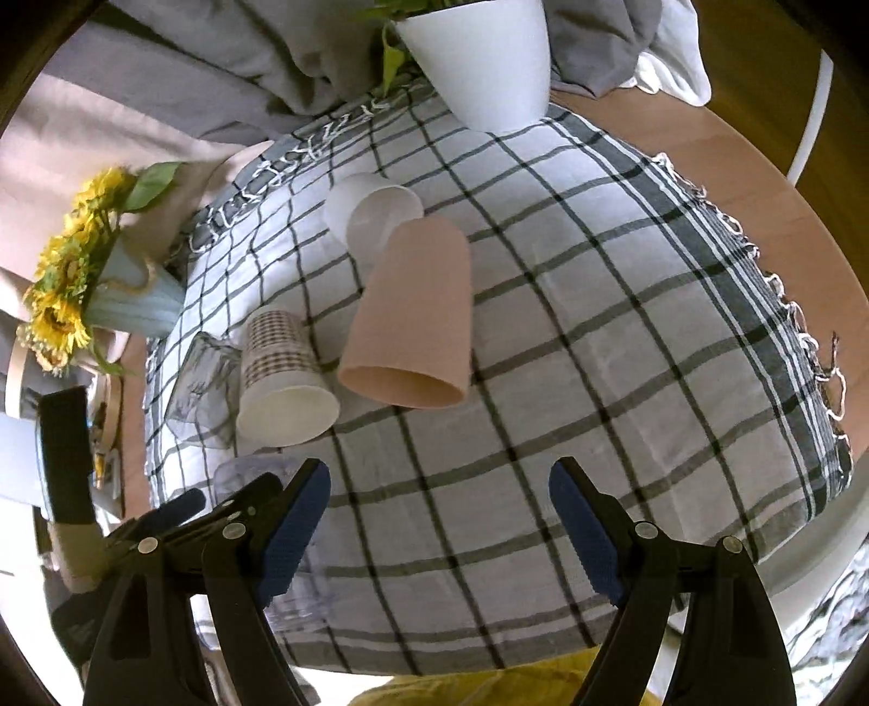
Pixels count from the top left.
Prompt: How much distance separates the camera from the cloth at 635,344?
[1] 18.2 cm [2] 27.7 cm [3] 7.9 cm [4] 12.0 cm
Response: 1

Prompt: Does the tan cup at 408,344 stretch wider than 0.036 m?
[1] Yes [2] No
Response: 1

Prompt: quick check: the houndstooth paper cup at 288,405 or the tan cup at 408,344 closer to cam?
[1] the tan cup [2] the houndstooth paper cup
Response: 1

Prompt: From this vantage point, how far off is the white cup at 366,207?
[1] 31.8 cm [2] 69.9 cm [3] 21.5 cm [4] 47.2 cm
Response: 3

